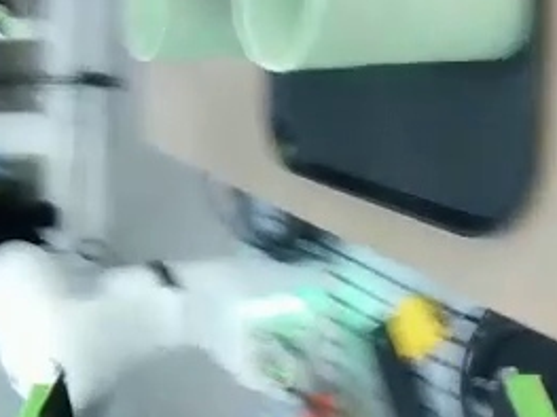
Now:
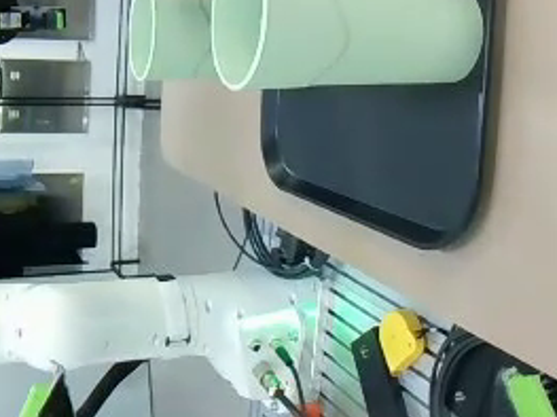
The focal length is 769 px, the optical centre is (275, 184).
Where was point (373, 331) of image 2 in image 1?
[391, 318]
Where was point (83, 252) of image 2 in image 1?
[48, 237]
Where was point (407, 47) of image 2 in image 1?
[458, 22]
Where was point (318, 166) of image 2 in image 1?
[339, 148]
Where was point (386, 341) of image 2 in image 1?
[404, 329]
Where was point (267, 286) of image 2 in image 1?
[267, 272]
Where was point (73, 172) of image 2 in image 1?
[31, 154]
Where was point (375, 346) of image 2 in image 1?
[392, 334]
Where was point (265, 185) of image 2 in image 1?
[273, 168]
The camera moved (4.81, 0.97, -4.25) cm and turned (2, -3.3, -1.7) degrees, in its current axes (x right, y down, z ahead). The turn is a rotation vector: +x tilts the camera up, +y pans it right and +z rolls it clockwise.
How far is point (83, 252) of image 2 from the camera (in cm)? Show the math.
Match in image 1: (48, 237)
Lens distortion: too large to triangulate
Estimated depth ≈ 415.3 cm
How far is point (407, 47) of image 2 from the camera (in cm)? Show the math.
Match in image 1: (458, 22)
Lens distortion: too large to triangulate
Estimated depth ≈ 45.3 cm
